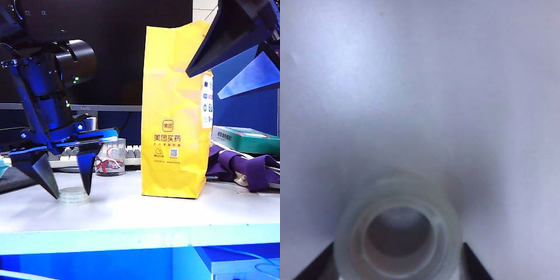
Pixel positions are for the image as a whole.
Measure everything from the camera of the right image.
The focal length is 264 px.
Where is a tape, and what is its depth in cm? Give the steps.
Position in the image: (398, 233)
Edges: (338, 226), (459, 226)
Size in the image = 459 - 338 = 121 px
Physical size ≈ 5.1 cm
Depth = focal length · physical size / size in the image = 264 · 5.1 / 121 = 11.1 cm
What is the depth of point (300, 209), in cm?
10.8
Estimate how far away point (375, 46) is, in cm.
10.6
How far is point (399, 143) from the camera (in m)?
0.111
